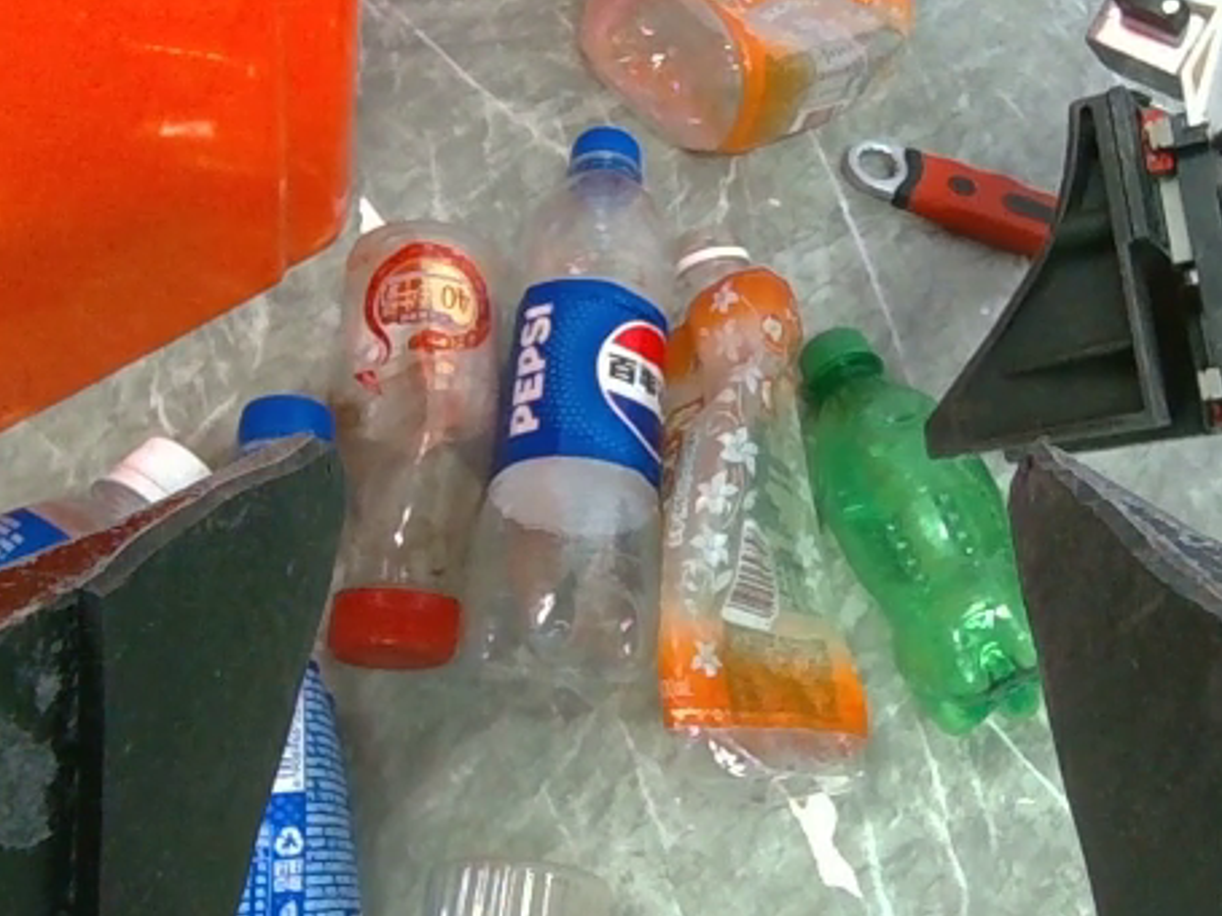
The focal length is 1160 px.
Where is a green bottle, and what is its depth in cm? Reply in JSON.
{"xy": [909, 506], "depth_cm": 40.3}
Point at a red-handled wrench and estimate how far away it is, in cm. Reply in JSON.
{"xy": [946, 192], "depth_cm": 54.6}
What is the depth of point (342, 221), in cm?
47.2
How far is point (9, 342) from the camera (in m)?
0.370
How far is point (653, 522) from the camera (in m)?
0.381
